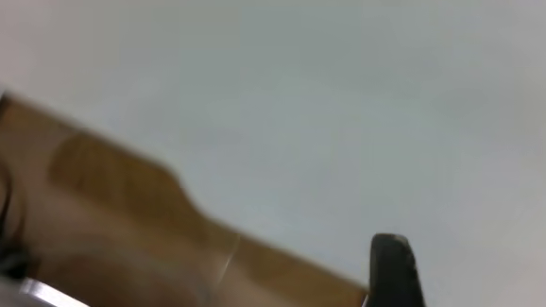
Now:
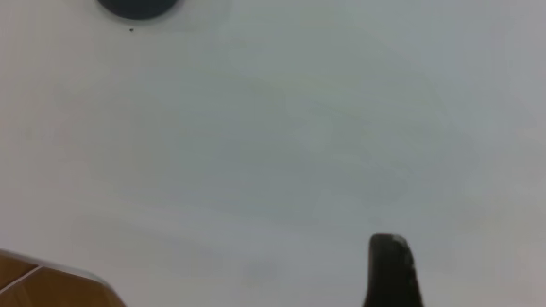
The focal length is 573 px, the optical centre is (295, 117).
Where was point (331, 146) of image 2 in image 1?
[406, 62]
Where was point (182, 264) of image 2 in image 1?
[243, 160]
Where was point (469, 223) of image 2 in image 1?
[537, 163]
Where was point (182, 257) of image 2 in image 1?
[244, 154]
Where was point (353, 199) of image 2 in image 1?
[420, 121]
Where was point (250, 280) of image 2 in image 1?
[305, 186]
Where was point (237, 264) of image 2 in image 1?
[295, 168]
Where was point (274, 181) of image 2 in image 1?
[342, 91]
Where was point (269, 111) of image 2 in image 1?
[347, 15]
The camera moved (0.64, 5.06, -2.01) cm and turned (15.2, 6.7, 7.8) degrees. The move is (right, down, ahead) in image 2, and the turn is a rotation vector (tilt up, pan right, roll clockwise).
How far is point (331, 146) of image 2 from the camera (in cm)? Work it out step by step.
In image 1: (406, 62)
Lens distortion: small
With the camera's turn undone = (406, 62) rotated by (-15.2, -6.7, -7.8) degrees = (340, 204)
Disparity in y = 204 - 146 = 58 px
Pixels from centre = 204 - 117 = 87 px
Depth = (focal length * move down - pixels from centre * move ahead) / disparity = (573 * 5.06 - 87 * (-2.01)) / 58 = (2899.38 - (-174.87)) / 58 = 3074.25 / 58 = 53.0 cm
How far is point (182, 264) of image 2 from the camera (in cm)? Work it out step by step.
In image 1: (243, 160)
Lens distortion: small
With the camera's turn undone = (243, 160) rotated by (-15.2, -6.7, -7.8) degrees = (187, 334)
Disparity in y = 334 - 264 = 70 px
Pixels from centre = 334 - 117 = 217 px
Depth = (focal length * move down - pixels from centre * move ahead) / disparity = (573 * 5.06 - 217 * (-2.01)) / 70 = (2899.38 - (-436.17)) / 70 = 3335.55 / 70 = 47.7 cm
